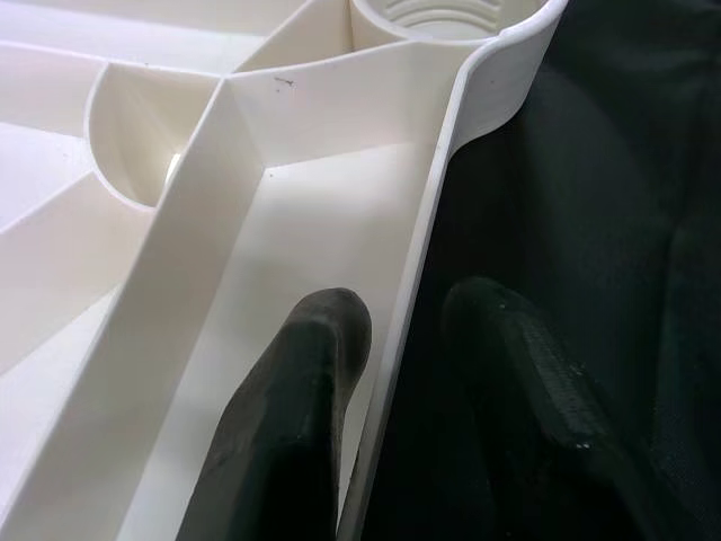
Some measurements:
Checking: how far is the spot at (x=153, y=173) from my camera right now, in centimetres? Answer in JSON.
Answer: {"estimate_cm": 15.7}
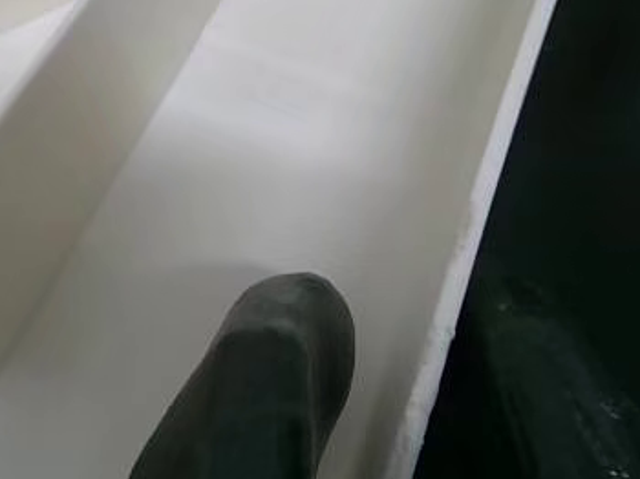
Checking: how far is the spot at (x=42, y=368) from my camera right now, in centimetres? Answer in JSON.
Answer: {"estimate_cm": 13.2}
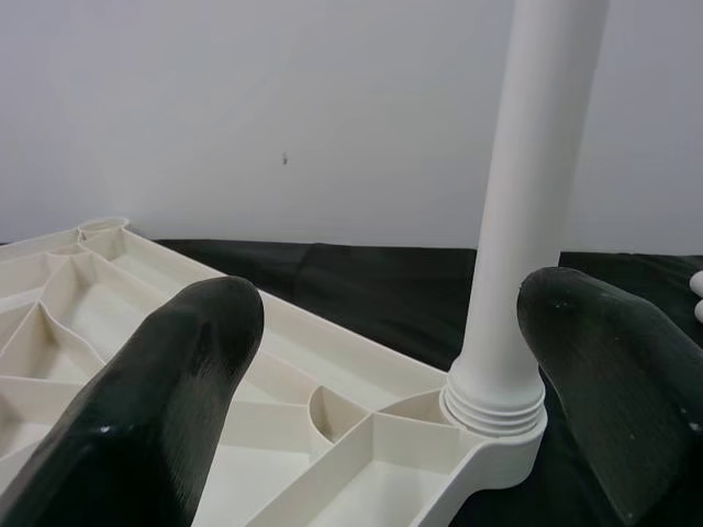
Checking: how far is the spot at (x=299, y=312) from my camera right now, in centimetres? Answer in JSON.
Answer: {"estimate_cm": 31.2}
